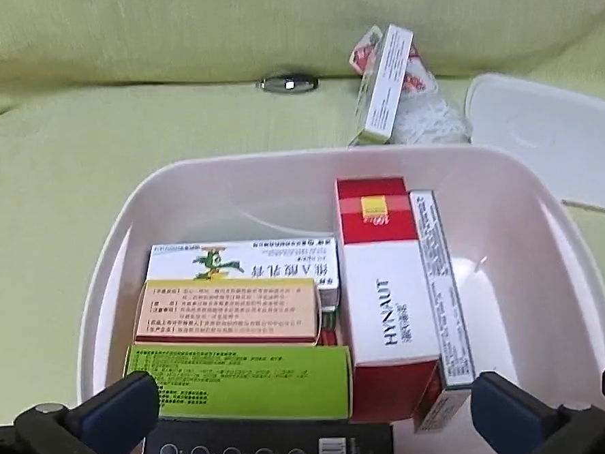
0.02 m wide hole, the tall red-and-white carton marked HYNAUT at (x=390, y=329) pass or not
Answer in JSON.
Answer: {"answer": false}
which is deeper the barcode at (x=333, y=449) or the white plastic bin at (x=537, y=310)
Answer in JSON.
Answer: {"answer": "white plastic bin"}
Check the length of the tall red-and-white carton marked HYNAUT at (x=390, y=329). Give it in metres. Answer in JSON.
Answer: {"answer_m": 0.156}
